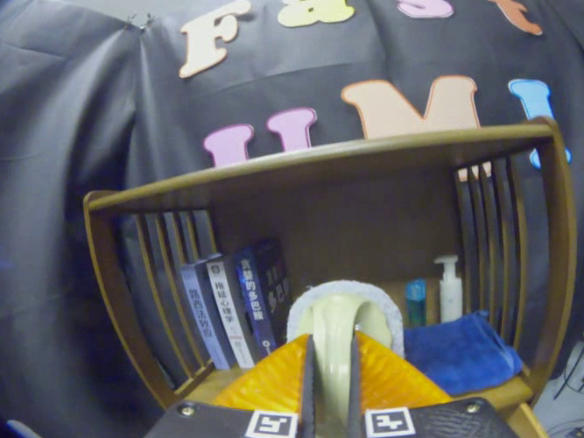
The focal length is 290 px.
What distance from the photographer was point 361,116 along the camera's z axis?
624 mm

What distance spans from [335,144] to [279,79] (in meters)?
0.563

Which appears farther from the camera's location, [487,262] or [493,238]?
[487,262]

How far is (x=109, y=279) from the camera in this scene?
31.8cm

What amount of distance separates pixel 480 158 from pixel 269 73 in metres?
0.600

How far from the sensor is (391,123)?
0.605 metres

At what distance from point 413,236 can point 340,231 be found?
6.11 inches

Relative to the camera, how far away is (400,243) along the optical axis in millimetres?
561

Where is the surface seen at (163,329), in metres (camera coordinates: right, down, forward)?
(-0.383, 0.356, 0.711)

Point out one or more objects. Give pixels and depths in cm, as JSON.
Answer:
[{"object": "folded blue towel", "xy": [459, 351], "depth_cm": 32.6}, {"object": "small blue bottle", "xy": [414, 303], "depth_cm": 46.2}, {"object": "white pump bottle", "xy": [448, 288], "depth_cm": 45.7}, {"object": "top board", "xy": [328, 157], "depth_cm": 24.1}]

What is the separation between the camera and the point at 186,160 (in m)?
0.742

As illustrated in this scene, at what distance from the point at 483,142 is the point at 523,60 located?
73.4cm

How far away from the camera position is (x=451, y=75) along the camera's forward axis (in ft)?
1.864

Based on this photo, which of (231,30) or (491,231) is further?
(231,30)

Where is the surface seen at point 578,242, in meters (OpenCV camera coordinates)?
(0.791, 0.069, 0.495)

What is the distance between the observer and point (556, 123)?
0.583 feet

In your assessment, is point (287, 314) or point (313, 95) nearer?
point (287, 314)

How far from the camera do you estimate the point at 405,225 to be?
0.557m
